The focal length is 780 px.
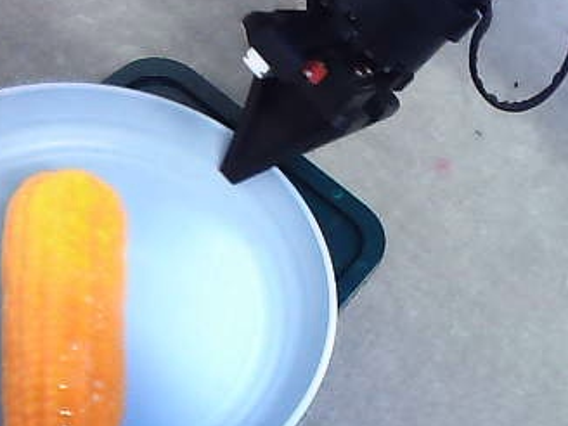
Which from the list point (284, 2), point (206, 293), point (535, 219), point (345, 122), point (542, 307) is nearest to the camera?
point (345, 122)

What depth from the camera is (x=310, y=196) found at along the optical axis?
419mm

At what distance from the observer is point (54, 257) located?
321 mm

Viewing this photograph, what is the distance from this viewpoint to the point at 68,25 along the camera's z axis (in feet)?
1.49

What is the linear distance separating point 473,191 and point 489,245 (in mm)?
36

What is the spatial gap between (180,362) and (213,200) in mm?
86

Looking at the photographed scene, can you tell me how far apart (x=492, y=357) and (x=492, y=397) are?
0.88 inches

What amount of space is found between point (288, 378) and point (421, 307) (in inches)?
3.68

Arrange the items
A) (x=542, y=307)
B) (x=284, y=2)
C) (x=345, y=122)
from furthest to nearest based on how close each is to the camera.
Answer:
1. (x=284, y=2)
2. (x=542, y=307)
3. (x=345, y=122)

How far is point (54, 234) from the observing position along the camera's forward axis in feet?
1.07

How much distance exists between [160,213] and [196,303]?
0.164 ft

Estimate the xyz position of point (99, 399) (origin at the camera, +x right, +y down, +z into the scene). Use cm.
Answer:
(-6.8, 6.9, 29.6)

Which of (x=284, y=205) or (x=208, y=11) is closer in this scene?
(x=284, y=205)

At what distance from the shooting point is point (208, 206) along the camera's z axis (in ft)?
1.29

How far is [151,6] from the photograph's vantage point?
476mm

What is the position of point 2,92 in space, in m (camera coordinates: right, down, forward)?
(-0.122, -0.051, 0.370)

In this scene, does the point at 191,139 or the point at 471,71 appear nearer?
the point at 191,139

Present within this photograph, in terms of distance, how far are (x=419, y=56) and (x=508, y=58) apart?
0.729 feet

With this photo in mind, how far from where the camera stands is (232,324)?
1.195 ft

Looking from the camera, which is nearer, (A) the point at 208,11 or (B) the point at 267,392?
(B) the point at 267,392

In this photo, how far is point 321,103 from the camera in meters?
0.33

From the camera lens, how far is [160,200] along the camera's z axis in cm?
39.2

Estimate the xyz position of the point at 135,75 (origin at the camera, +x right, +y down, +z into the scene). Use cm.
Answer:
(-7.6, -7.1, 43.5)
